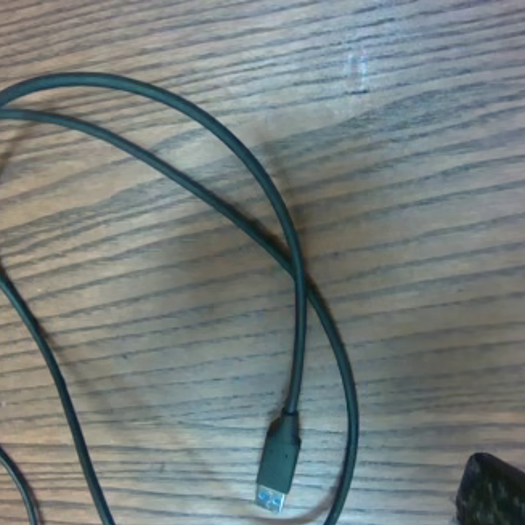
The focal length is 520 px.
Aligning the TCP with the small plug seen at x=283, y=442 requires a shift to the right.
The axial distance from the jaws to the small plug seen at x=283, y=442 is 9.5 centimetres.
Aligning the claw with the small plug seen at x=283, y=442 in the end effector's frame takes 3.0 centimetres right and 7.5 centimetres down.
